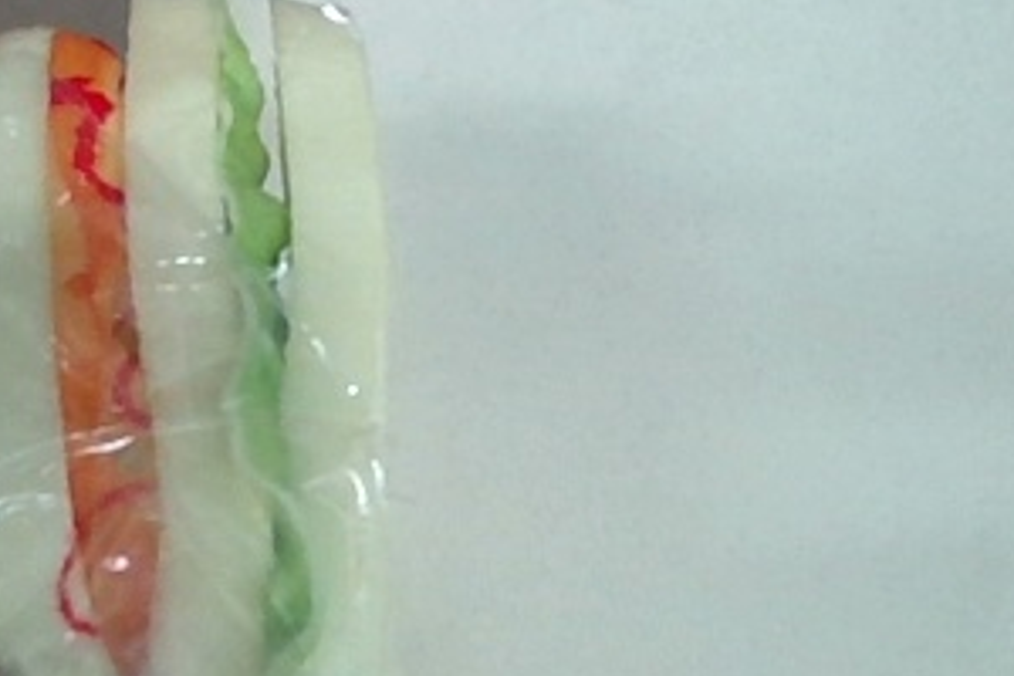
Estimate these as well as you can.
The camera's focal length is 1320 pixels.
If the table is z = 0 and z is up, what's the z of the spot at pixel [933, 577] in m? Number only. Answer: 0.000
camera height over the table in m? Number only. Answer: 0.264
